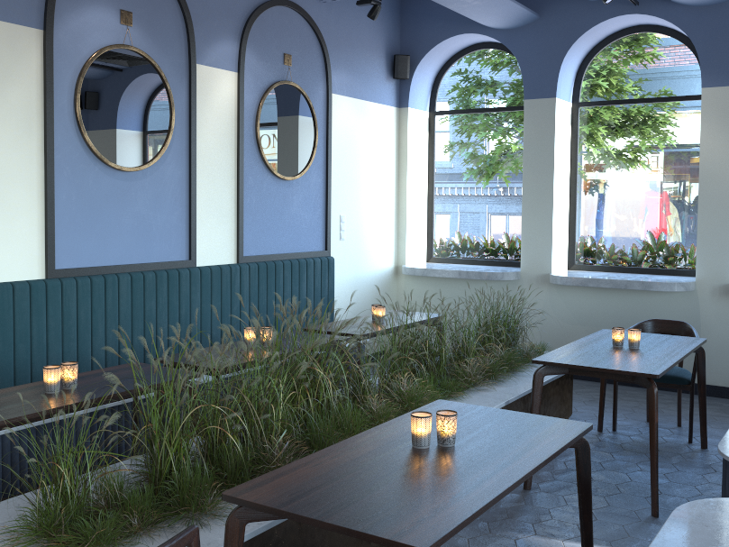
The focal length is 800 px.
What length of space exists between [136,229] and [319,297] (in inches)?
86.5

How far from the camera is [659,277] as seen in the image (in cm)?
743

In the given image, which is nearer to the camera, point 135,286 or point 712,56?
point 135,286

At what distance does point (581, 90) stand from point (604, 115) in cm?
35

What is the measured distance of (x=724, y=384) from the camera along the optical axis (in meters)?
6.99

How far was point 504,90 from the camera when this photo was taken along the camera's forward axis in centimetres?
840

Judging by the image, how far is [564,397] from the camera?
5.85 metres

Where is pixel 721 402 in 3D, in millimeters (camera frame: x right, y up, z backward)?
(3020, -1089, -6839)

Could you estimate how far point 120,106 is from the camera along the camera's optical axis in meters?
5.35

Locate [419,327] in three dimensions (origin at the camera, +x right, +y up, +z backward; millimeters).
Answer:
(319, -313, -4663)

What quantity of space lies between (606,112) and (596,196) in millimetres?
836

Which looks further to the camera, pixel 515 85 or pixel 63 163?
pixel 515 85

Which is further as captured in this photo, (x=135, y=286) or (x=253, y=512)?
(x=135, y=286)

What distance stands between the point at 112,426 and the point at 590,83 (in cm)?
564

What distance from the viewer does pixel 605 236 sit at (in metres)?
7.94

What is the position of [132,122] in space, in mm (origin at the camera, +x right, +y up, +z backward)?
(-1594, 1042, -5450)

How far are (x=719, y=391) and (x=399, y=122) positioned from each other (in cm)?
408

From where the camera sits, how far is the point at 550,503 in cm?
446

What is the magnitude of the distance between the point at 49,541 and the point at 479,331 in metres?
3.54

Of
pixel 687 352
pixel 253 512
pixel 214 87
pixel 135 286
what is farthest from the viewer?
pixel 214 87

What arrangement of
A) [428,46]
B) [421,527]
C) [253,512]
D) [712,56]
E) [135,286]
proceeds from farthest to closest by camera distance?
[428,46], [712,56], [135,286], [253,512], [421,527]

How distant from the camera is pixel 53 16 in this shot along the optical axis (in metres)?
4.86

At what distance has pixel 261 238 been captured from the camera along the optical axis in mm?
6708
